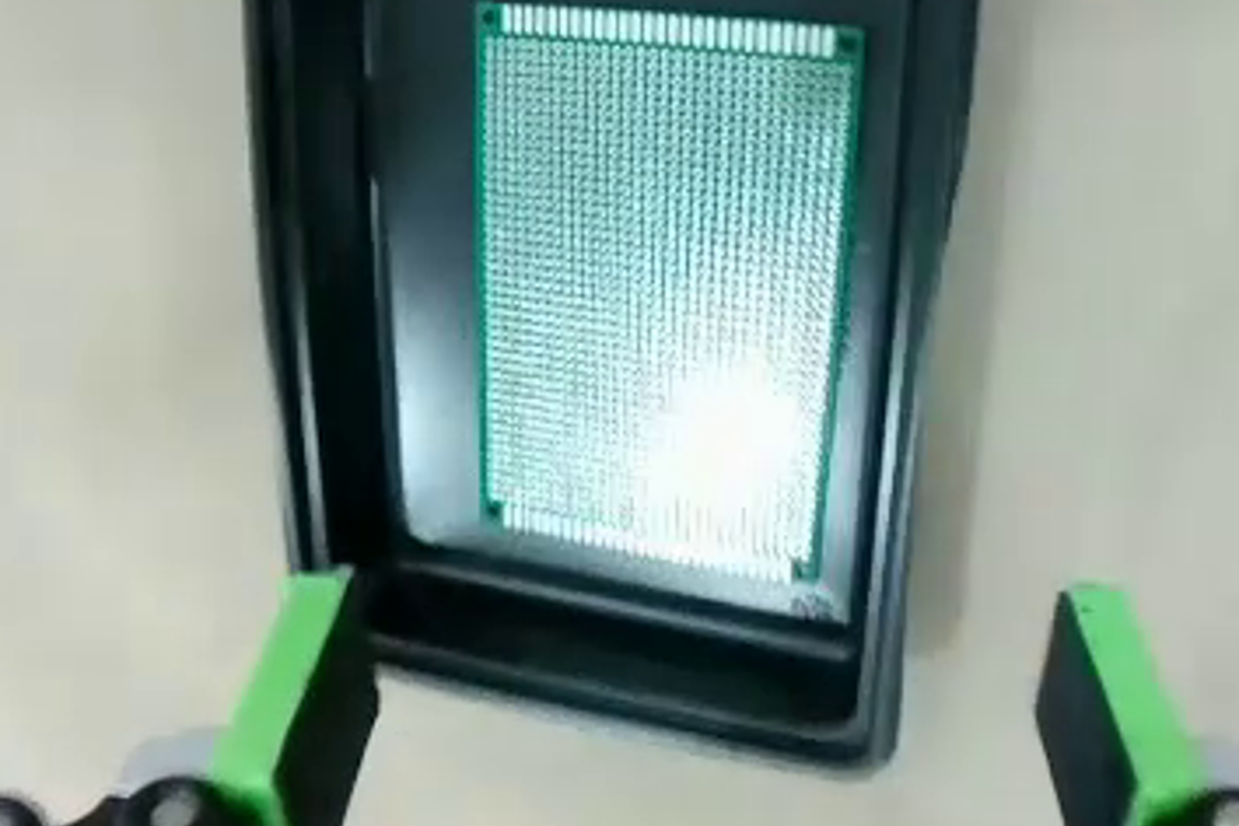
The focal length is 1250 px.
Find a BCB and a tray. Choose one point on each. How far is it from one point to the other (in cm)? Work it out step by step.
BCB: pixel (666, 281), depth ≈ 25.6 cm
Tray: pixel (306, 260), depth ≈ 25.0 cm
Difference in the image plane ≈ 7.4 cm
Depth difference = 25.6 - 25.0 = 0.6 cm
Straight-line distance = √(difference in the image plane² + depth difference²) = √(7.4² + 0.6²) = 7.4 cm
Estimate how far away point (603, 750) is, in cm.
29.9
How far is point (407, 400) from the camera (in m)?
0.28
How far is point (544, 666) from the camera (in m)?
0.27
